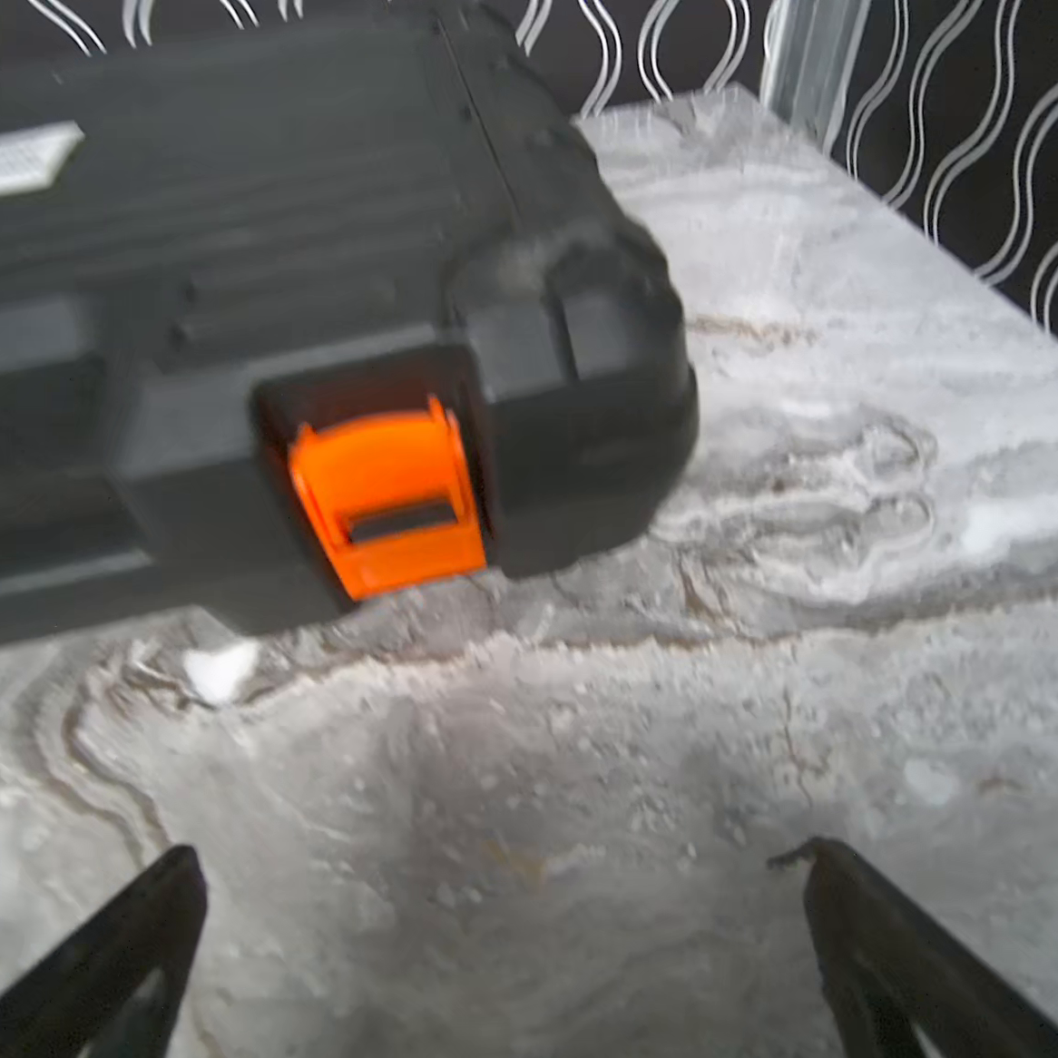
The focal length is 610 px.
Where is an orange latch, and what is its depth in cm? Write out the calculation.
Position in the image: (385, 499)
Endpoints: (308, 519), (470, 479)
Span in pixels = √((470 − 308)² + (519 − 479)²) = 167 px
Actual span ≈ 3.7 cm
Distance from the camera = focal length × actual span / span in pixels = 610 × 3.7 / 167 = 13.5 cm
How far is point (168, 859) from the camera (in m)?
0.088
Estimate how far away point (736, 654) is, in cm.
15.8
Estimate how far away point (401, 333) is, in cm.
12.5
